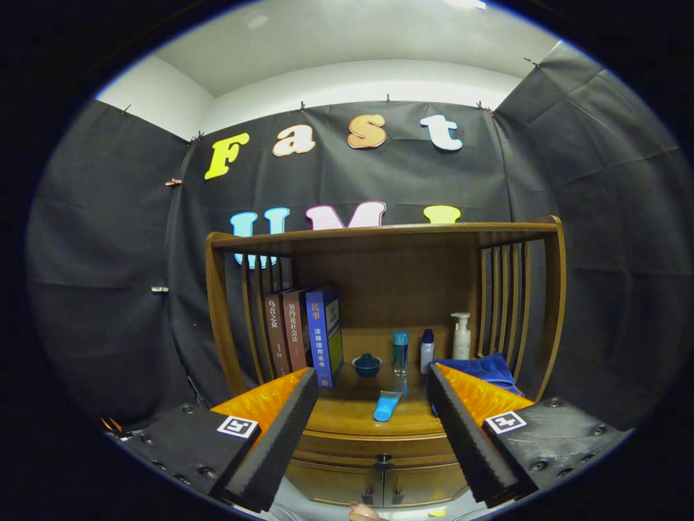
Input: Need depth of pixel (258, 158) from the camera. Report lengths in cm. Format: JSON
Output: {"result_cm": 114}
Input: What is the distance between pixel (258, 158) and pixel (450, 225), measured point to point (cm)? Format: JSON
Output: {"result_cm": 122}
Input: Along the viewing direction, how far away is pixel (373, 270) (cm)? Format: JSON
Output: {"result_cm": 66}
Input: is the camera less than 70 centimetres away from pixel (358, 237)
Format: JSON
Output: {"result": true}
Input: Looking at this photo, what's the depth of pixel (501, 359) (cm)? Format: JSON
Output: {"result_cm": 39}
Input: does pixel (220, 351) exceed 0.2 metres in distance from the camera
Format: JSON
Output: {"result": true}
